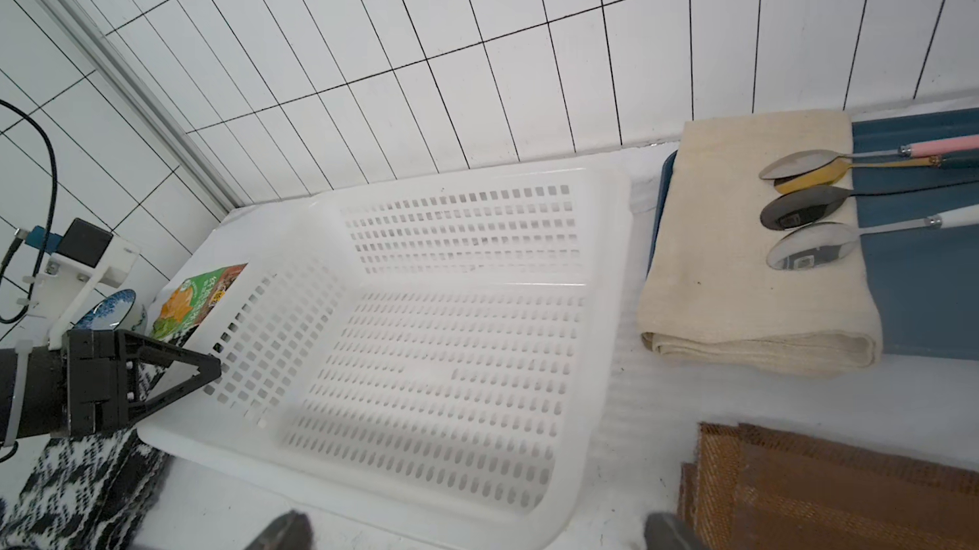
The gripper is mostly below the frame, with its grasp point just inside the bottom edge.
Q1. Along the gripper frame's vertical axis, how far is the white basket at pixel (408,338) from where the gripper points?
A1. Move 157 mm down.

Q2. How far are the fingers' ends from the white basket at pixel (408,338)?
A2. 361 mm away.

